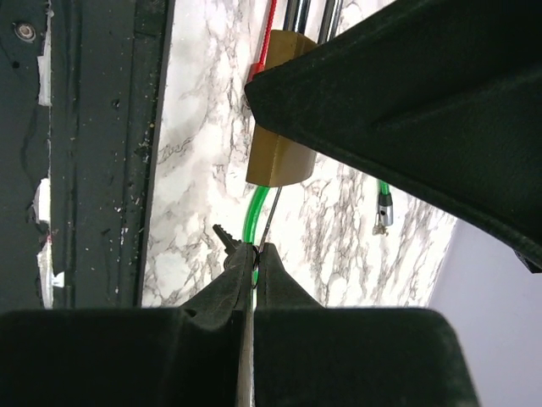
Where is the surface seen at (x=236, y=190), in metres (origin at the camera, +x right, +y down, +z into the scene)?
(-0.042, -0.017, 0.386)

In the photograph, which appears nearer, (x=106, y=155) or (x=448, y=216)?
(x=106, y=155)

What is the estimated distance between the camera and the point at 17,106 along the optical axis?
0.245 m

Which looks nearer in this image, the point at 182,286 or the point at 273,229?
the point at 182,286

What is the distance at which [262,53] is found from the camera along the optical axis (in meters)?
0.340

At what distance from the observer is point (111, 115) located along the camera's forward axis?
11.32 inches

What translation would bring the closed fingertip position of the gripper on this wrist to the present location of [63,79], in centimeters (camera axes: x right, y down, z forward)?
(-15.8, -11.8, 10.8)

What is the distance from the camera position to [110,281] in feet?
1.105

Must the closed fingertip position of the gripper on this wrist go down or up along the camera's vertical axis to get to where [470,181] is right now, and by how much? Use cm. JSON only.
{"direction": "up", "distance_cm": 2.5}

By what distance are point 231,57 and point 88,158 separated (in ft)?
0.543

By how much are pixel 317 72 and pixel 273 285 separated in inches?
2.28

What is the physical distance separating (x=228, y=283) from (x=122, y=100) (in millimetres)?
255

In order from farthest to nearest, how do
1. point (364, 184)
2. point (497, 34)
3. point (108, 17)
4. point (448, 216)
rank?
point (448, 216) > point (364, 184) > point (108, 17) > point (497, 34)

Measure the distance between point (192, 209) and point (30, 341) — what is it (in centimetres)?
33.5

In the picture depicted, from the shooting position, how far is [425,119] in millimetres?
77

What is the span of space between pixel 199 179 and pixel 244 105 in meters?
0.092

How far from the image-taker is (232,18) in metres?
0.318

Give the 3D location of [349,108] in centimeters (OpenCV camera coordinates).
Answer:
(1.9, -2.4, 8.4)

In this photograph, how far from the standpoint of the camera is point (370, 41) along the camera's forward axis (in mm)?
77

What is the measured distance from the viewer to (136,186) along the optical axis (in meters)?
0.324

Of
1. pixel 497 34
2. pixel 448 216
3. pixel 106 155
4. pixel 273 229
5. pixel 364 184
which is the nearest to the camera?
pixel 497 34

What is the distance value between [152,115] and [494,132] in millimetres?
299

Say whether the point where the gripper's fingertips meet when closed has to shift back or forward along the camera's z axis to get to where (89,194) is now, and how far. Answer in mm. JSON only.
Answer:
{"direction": "forward", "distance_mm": 149}

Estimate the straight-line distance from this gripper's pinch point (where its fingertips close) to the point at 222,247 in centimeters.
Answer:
26.0

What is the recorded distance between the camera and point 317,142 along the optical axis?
0.294 feet

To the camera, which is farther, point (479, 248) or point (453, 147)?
point (479, 248)

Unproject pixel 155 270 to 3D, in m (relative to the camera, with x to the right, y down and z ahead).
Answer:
(-0.128, 0.071, 0.359)
